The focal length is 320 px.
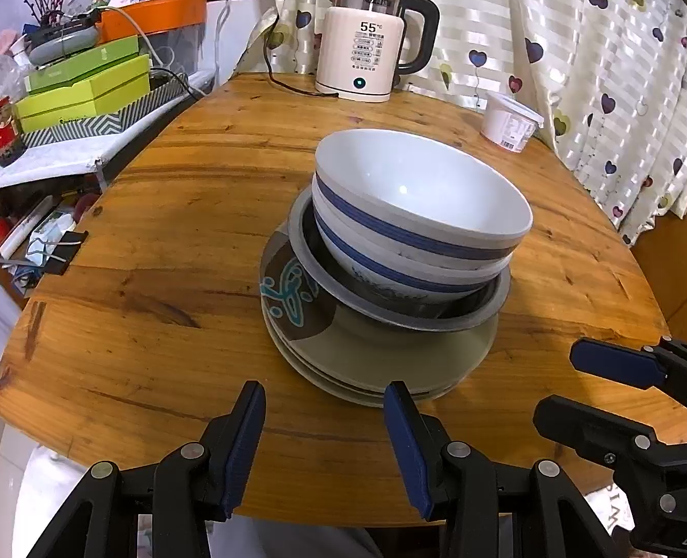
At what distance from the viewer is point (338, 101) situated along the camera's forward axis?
0.489 m

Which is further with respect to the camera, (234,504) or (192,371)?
(192,371)

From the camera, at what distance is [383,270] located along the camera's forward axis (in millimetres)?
129

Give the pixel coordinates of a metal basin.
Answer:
(401, 314)

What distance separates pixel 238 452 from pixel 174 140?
397 mm

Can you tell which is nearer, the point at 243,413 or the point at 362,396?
the point at 243,413

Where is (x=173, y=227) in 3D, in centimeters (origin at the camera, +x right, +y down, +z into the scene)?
(-14.1, -4.6, 23.6)

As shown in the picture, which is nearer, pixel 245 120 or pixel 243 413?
pixel 243 413

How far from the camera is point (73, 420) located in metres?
0.124

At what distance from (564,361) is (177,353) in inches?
11.52

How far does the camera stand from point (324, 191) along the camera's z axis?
12.7 centimetres

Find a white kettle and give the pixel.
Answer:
[365, 41]

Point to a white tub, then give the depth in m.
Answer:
[512, 119], 0.447 m

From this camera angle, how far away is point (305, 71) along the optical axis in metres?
0.619

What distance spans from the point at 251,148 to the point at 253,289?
0.678 ft

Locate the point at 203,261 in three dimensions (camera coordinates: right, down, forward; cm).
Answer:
(-10.3, -1.5, 21.8)

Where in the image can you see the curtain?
(607, 67)

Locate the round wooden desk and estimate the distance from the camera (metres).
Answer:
(170, 252), 0.218 metres

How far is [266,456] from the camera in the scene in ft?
0.464

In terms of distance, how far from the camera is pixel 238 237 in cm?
23.8

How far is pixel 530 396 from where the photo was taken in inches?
7.36

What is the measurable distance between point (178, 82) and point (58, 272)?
468 millimetres
